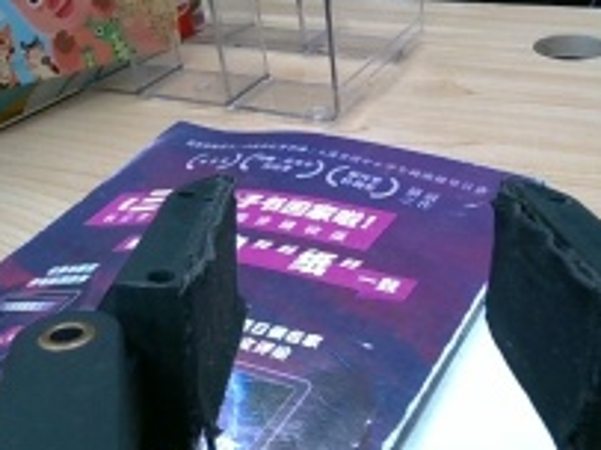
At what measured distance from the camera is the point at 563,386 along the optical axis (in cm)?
8.4

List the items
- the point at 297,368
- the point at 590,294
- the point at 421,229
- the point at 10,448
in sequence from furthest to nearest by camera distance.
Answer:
the point at 421,229 → the point at 297,368 → the point at 590,294 → the point at 10,448

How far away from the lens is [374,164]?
253mm

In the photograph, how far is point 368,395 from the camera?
6.46 inches

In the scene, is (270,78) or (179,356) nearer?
(179,356)

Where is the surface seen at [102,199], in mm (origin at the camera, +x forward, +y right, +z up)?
(276, -85, 11)

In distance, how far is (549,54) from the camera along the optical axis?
43.5cm

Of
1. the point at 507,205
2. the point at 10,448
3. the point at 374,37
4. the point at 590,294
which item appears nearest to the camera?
the point at 10,448

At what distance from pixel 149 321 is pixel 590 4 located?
1973 millimetres

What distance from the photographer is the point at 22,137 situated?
42.6cm

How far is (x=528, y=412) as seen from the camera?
161 mm

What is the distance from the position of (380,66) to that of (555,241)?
0.363 m

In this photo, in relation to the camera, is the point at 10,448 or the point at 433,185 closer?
the point at 10,448

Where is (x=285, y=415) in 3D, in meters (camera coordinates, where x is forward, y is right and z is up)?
(0.162, -0.004, -0.048)

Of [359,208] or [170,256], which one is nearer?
[170,256]

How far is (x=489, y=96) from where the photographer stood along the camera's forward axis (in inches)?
15.57

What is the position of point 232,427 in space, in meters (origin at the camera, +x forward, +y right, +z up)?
(0.161, -0.017, -0.050)

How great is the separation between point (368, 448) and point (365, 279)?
0.060 meters

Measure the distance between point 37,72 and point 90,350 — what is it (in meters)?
0.407

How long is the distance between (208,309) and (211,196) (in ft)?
0.072

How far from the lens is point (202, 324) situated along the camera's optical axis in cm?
8.2

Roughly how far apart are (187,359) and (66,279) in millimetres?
167

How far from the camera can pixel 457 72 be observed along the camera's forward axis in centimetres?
42.9
